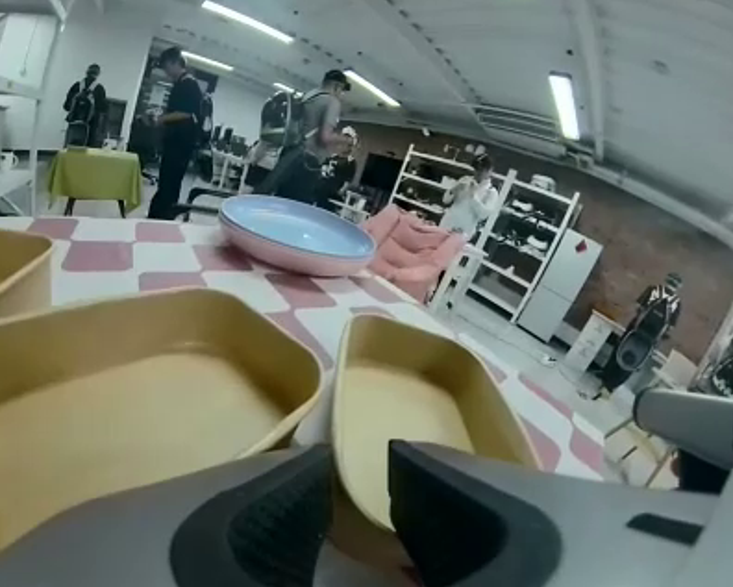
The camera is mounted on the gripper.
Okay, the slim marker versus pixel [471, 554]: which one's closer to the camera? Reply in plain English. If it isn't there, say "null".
null

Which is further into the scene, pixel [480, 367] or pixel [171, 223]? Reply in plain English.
In this photo, of pixel [480, 367] and pixel [171, 223], the more distant one is pixel [171, 223].

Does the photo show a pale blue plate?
Yes

